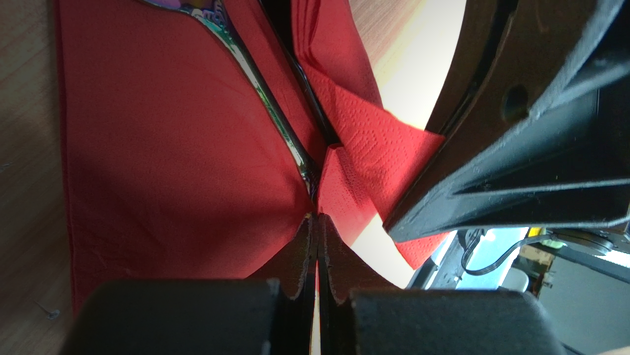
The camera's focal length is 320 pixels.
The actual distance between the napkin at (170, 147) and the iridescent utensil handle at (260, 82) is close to 3.8 centimetres.
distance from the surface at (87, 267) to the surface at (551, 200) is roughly 15.2 centimetres
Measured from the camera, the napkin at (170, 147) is 9.7 centimetres away.
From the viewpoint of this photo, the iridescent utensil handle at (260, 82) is 11.2 centimetres away.
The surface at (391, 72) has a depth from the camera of 17.4 centimetres.
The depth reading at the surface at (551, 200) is 11.2 centimetres.
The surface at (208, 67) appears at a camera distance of 9.8 centimetres.
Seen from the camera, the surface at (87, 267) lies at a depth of 9.2 centimetres.
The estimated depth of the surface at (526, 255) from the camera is 387.0 centimetres.
